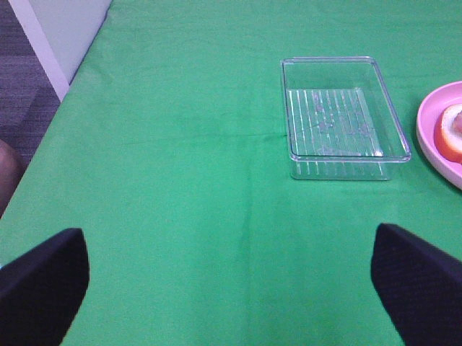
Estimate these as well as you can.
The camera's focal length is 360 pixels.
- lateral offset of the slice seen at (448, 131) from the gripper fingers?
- 28.0 cm right
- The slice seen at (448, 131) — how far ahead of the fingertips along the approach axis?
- Approx. 32.9 cm
